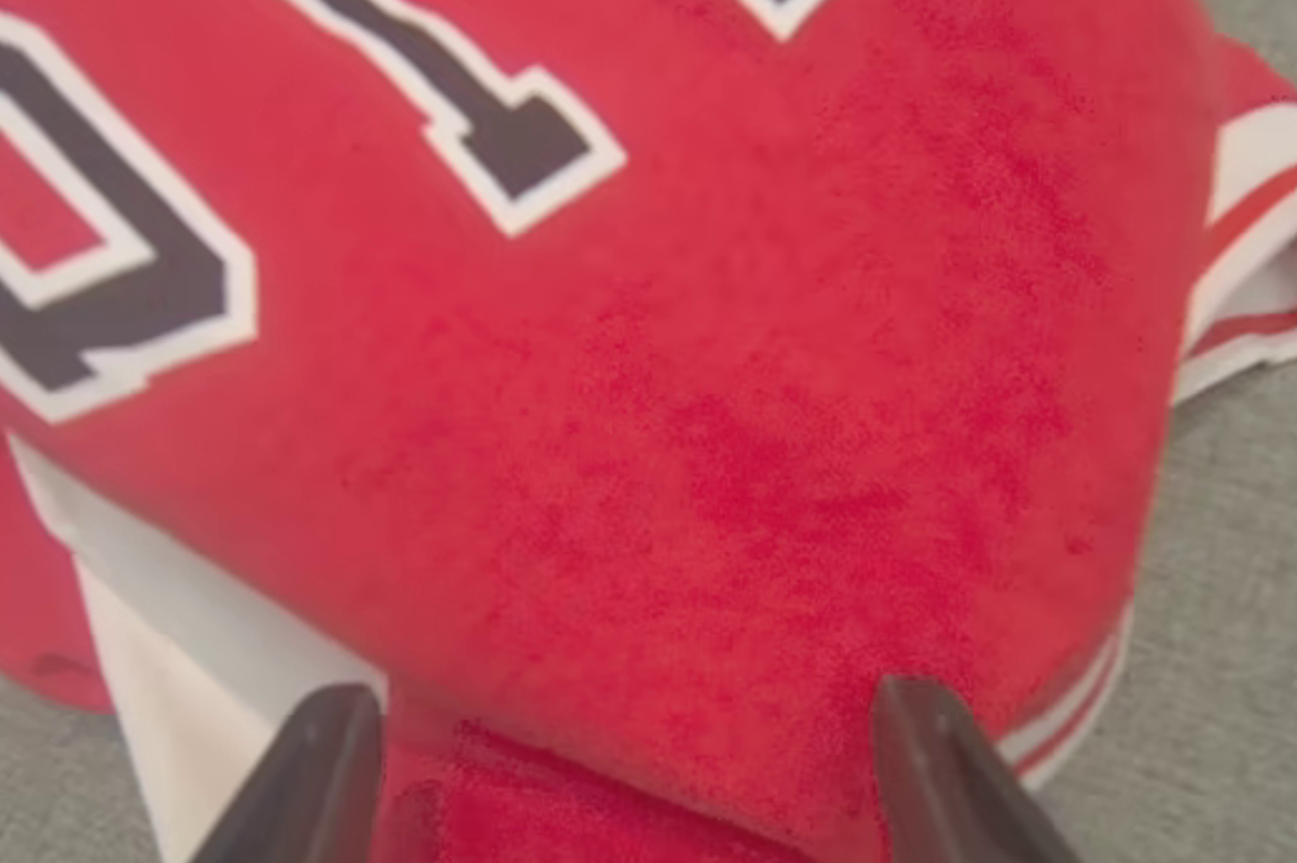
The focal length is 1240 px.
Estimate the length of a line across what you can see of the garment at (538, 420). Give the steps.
Real size ≈ 18.1 cm
Edge pixels: (5, 669), (1273, 78)
Size in the image = √((1273 − 5)² + (669 − 78)²) = 1399 px
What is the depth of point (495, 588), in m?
0.093
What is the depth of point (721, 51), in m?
0.100
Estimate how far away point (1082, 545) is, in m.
0.107
